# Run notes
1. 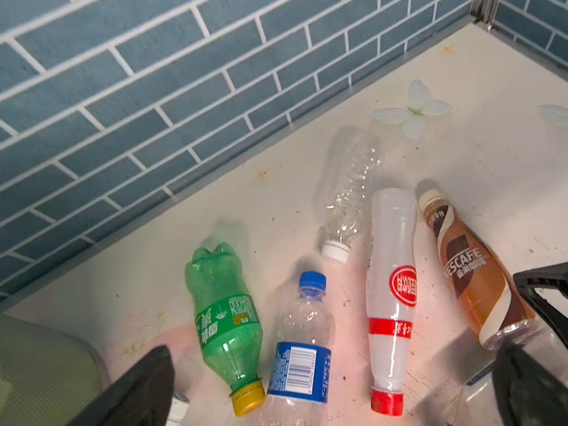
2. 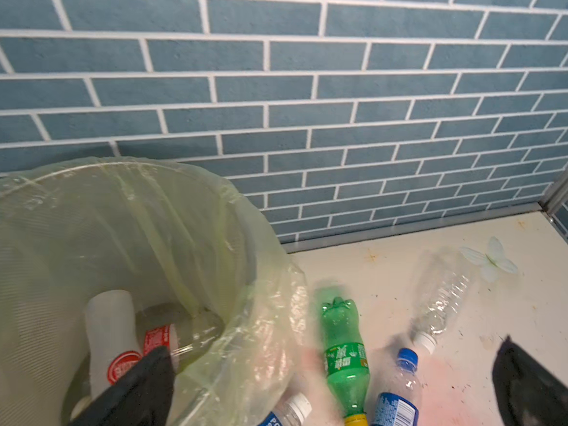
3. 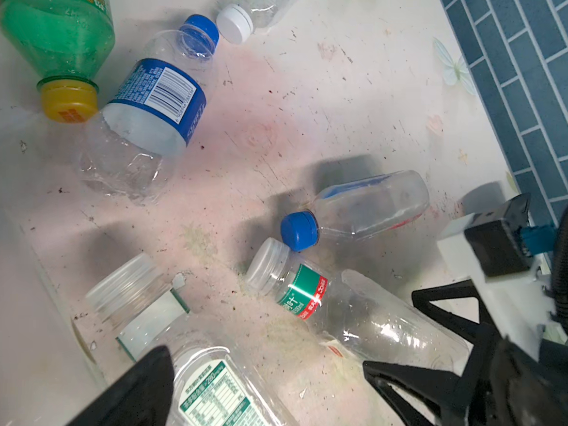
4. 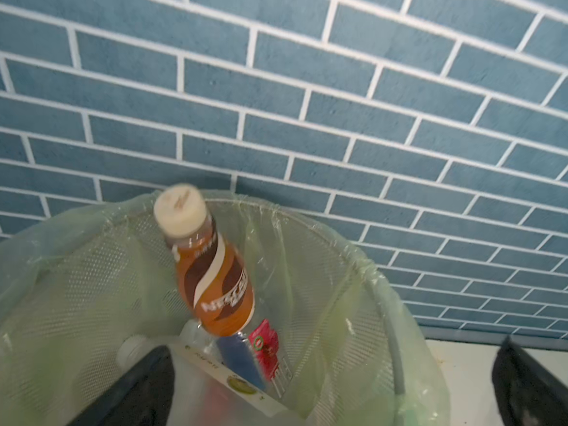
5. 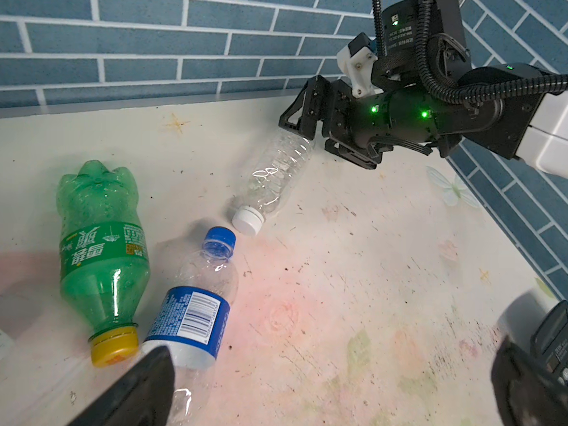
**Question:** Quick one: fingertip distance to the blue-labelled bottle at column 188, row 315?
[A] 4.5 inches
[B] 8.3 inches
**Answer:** [B]

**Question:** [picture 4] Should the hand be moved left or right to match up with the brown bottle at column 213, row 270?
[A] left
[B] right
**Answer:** [A]

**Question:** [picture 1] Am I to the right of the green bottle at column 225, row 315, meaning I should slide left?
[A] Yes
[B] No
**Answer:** [A]

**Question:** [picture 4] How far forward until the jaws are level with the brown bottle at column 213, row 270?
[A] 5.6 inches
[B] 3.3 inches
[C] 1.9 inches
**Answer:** [A]

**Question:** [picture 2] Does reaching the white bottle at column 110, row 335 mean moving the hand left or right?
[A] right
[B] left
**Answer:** [B]

